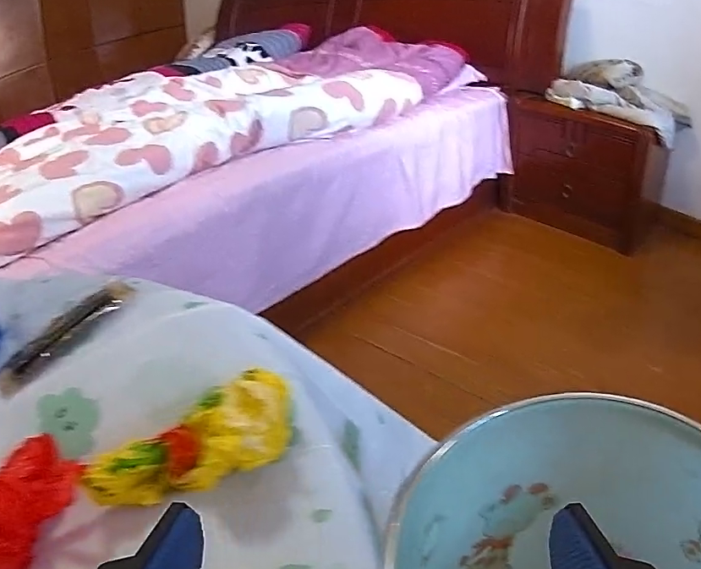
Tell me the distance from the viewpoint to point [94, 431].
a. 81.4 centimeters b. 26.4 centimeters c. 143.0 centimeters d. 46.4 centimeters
b
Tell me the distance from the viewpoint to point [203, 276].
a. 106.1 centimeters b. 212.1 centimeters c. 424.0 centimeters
a
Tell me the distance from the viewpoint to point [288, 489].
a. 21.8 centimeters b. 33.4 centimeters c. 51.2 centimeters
a
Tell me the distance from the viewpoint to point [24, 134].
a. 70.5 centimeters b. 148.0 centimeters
b
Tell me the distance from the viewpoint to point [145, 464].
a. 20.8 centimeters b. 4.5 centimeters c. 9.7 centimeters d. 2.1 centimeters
a
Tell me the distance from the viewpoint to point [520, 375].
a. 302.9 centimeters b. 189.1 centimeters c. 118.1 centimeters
c
